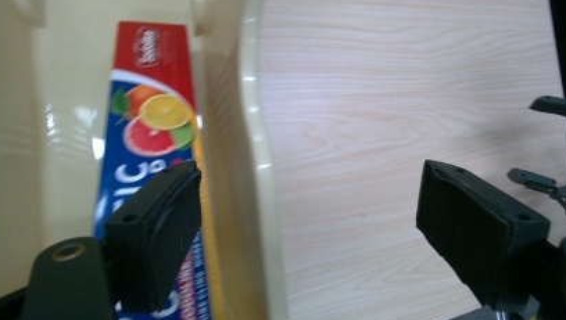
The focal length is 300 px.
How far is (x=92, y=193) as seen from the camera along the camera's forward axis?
0.832 ft

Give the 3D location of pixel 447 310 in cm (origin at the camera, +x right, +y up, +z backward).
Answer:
(20.9, -19.2, -38.2)

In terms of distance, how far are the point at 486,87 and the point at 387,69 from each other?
0.167m

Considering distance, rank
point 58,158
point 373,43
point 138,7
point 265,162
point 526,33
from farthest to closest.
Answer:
point 526,33, point 373,43, point 138,7, point 58,158, point 265,162

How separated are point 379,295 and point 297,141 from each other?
0.204 m

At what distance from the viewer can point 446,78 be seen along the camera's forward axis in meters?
0.397

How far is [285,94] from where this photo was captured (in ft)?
1.059

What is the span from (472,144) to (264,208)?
0.375m

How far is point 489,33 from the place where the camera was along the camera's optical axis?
1.405 ft

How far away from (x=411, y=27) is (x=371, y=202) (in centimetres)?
23.0

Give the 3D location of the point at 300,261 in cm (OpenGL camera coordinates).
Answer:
(1.8, -10.7, -32.0)

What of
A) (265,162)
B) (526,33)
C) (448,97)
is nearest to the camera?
(265,162)

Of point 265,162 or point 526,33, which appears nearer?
point 265,162

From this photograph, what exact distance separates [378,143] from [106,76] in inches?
11.43

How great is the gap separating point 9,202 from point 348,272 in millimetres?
308

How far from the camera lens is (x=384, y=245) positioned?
355 millimetres

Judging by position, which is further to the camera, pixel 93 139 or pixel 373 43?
pixel 373 43

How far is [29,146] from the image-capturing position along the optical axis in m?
0.226

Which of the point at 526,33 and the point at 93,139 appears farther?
the point at 526,33

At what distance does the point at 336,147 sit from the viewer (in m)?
0.339

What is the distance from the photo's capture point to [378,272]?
35.0cm

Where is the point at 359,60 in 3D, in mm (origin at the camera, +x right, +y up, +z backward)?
(91, 118, -355)

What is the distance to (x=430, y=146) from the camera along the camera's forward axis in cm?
38.4
